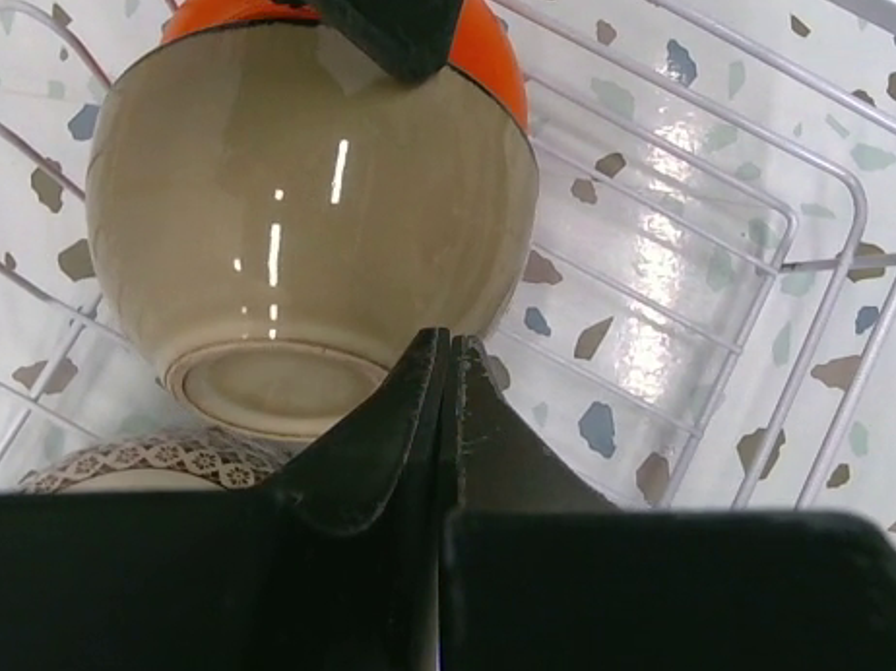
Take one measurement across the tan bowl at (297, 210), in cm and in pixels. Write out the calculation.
True size ≈ 9.0 cm
Opposite edges: (118, 315), (481, 91)
Apparent size = √((481 - 118)² + (315 - 91)²) = 427 px
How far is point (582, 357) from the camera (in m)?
0.263
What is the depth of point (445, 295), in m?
0.160
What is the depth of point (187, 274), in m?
0.145
